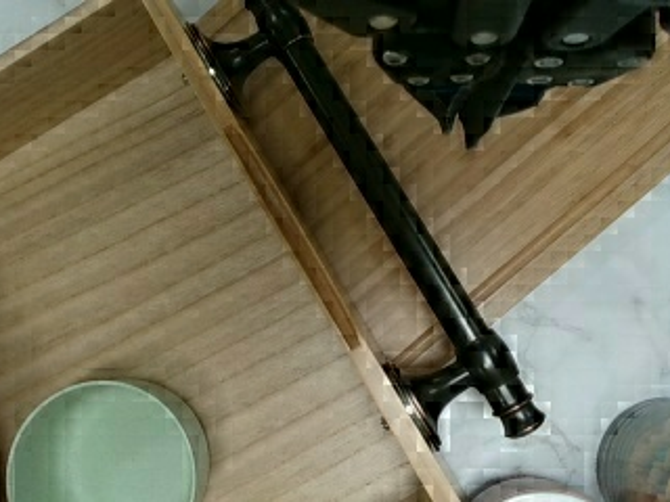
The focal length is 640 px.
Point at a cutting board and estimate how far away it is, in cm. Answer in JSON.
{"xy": [549, 197], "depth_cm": 43.3}
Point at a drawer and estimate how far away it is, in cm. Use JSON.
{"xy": [132, 283], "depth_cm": 43.4}
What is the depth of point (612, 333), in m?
0.43
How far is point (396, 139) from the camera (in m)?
0.44
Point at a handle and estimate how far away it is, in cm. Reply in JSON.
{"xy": [384, 197], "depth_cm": 36.8}
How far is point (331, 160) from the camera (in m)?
0.44
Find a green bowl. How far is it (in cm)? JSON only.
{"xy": [103, 444], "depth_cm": 42.1}
